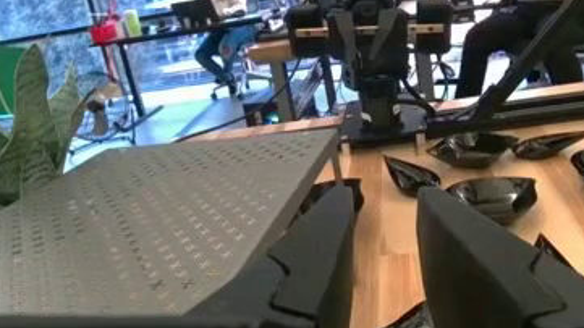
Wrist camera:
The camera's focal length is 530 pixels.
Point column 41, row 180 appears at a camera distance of 45.0cm.
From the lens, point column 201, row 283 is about 23.7cm away.
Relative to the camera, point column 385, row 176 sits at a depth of 64.4cm.
